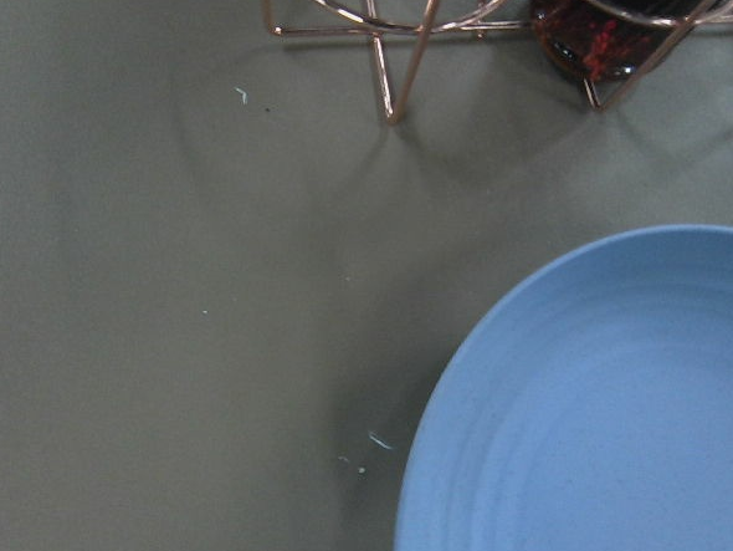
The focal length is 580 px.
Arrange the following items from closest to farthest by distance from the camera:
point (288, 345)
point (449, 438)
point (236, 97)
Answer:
point (449, 438), point (288, 345), point (236, 97)

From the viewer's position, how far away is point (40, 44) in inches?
8.86

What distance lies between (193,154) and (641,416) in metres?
0.193

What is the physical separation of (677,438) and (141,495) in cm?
18.8

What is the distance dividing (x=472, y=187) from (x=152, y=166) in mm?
123

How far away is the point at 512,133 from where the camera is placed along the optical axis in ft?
0.784

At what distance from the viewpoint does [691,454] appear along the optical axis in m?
0.207

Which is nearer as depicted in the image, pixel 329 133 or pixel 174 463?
pixel 174 463

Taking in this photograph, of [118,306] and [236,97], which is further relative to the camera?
[236,97]

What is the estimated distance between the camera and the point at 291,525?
18.9 cm

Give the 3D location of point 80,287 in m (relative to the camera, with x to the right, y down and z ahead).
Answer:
(-0.100, 0.004, 0.201)

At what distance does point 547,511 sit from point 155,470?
13.2 centimetres

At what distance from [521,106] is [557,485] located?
5.92 inches

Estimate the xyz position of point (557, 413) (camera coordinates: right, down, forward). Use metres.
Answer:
(0.068, 0.049, 0.206)

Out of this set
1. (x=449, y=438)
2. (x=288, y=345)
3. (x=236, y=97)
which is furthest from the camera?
(x=236, y=97)

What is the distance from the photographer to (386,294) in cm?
21.4

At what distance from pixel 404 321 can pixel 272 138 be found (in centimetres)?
8.7

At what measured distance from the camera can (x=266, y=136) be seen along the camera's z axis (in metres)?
0.225

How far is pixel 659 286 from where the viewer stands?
0.702ft

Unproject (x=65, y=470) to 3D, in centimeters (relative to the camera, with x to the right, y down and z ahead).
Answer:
(-9.7, 6.3, 18.5)

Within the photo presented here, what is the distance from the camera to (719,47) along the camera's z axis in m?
0.264

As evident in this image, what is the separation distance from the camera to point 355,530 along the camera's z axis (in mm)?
191
